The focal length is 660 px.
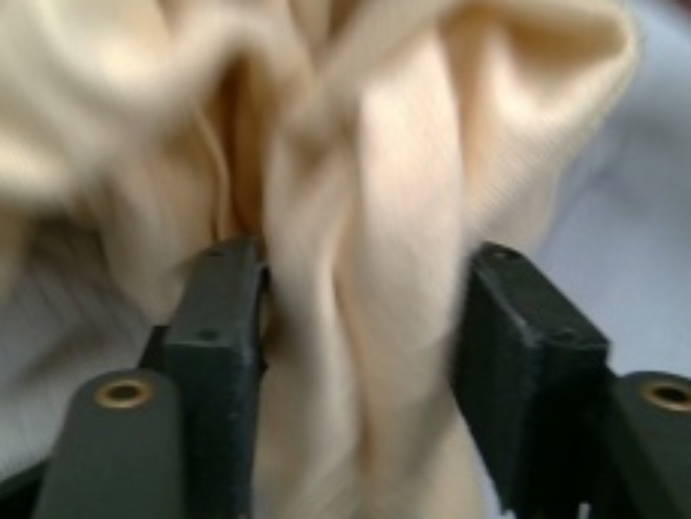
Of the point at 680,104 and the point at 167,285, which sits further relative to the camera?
the point at 680,104

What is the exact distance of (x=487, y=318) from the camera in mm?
91

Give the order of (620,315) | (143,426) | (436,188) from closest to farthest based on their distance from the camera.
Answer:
(143,426) < (436,188) < (620,315)

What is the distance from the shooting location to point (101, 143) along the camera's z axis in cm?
9.4

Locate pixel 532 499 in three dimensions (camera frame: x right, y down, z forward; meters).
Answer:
(0.023, 0.029, 0.081)

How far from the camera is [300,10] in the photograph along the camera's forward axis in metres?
0.106

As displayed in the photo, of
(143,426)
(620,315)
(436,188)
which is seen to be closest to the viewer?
(143,426)

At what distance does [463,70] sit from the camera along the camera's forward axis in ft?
0.342

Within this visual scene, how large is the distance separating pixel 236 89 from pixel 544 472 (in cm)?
7.3

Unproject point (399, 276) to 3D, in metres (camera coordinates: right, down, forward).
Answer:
(0.008, 0.002, 0.095)

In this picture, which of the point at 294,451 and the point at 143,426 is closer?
the point at 143,426

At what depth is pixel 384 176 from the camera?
3.67 inches

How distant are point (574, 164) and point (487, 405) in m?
0.116

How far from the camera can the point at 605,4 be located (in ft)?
0.337

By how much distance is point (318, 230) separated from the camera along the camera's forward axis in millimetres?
98

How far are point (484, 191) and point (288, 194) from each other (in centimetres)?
3.0

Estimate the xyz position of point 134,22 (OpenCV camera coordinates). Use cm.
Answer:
(-3.1, -3.4, 9.4)

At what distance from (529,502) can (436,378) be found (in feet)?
0.075

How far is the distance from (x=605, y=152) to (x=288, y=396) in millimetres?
134

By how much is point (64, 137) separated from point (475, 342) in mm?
66

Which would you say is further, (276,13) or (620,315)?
(620,315)

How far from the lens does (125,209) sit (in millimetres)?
106

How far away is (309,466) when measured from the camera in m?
0.097
